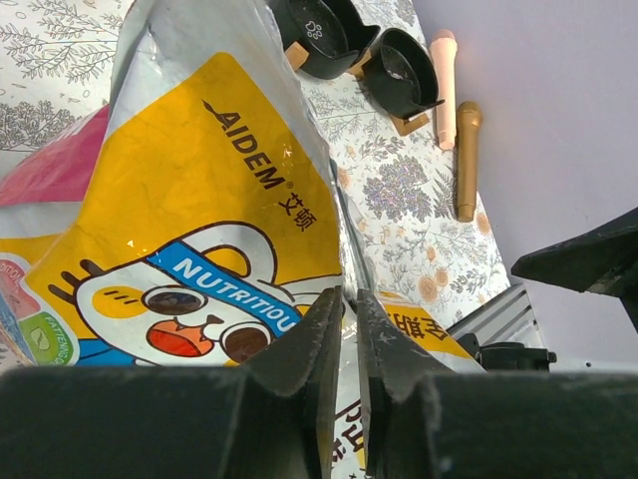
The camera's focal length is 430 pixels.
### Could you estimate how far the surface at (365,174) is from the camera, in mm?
~581mm.

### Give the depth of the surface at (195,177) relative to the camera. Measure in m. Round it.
~0.16m.

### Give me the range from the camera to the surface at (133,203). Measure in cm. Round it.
~16cm.

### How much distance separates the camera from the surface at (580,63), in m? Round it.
~0.63m.

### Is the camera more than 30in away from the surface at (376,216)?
No.

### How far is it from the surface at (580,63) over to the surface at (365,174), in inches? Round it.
~15in.

